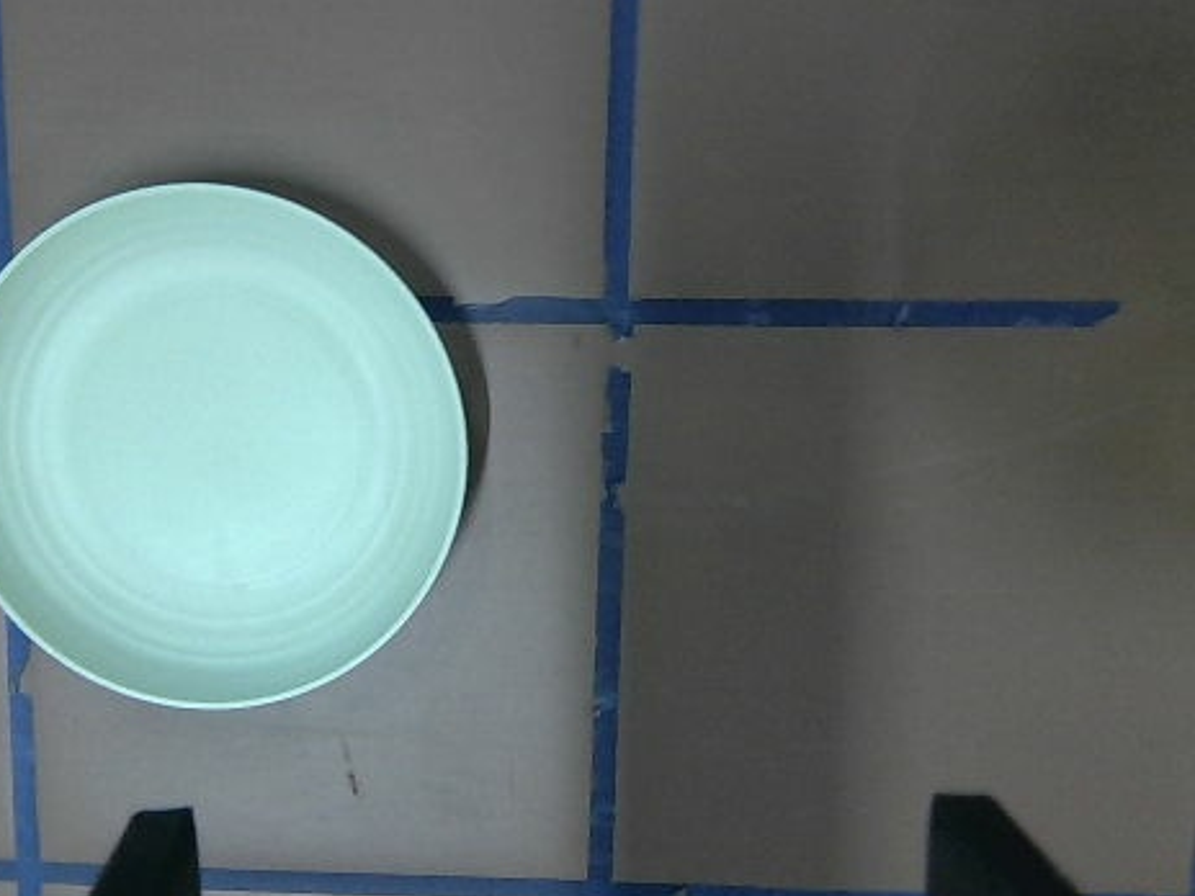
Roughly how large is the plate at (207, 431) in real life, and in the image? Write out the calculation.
True size ≈ 19.8 cm
Edges: (16, 258), (393, 635)
Size in pixels = √((393 − 16)² + (635 − 258)²) = 533 px
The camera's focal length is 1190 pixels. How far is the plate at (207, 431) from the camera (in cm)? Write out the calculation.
Depth = focal length × true size ÷ size in pixels = 1190 × 19.8 ÷ 533 = 44.2 cm
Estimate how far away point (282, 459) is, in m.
0.469
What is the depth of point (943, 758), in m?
0.477
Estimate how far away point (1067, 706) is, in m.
0.471
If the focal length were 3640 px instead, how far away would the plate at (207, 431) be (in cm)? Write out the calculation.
Depth = focal length × true size ÷ size in pixels = 3640 × 19.8 ÷ 533 = 135.2 cm
